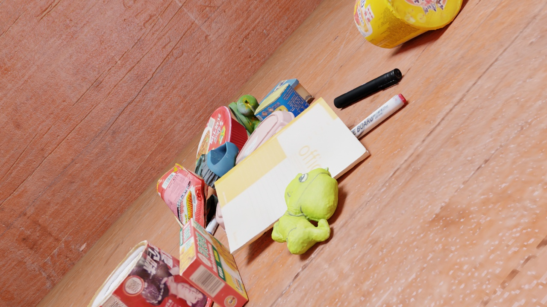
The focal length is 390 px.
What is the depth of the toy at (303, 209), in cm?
42.4
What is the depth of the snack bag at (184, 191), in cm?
78.1
